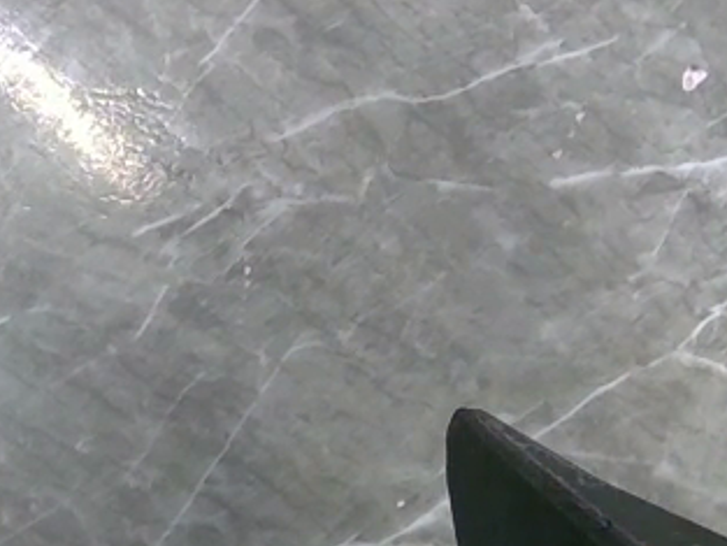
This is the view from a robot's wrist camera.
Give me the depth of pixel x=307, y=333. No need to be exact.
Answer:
0.31 m
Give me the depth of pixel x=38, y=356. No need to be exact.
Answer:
0.28 m
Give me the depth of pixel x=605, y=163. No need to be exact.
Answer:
0.35 m
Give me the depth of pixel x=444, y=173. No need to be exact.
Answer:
0.33 m
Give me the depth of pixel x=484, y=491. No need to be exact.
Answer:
0.13 m
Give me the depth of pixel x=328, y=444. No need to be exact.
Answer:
0.32 m
